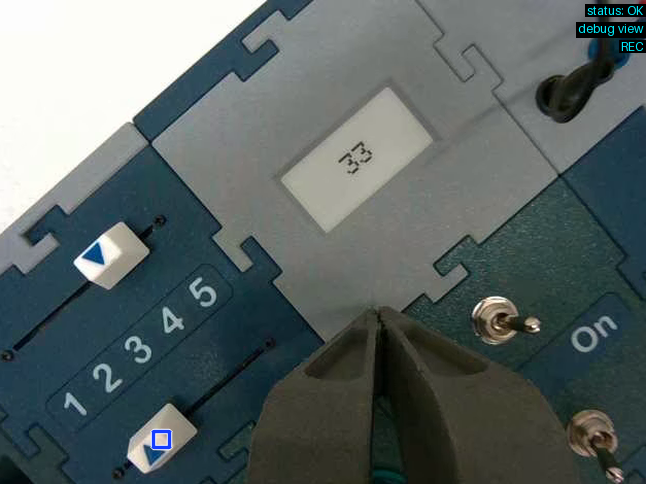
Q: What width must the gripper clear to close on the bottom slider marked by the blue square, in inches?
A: Probably around 0.5 inches.
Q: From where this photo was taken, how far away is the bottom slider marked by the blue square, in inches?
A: I'd estimate 5.6 inches.
